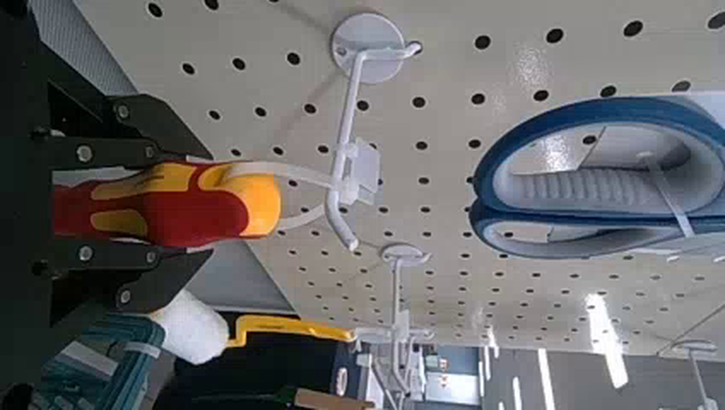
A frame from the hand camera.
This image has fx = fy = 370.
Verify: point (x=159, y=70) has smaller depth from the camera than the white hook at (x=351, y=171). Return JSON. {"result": false}
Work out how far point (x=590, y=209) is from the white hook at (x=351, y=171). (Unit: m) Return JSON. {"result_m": 0.073}
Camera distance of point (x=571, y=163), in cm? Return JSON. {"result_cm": 20.5}
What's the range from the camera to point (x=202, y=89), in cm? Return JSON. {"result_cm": 19.8}
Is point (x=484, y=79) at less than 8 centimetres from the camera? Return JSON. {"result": false}
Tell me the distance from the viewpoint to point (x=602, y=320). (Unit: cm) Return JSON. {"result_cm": 35.6}
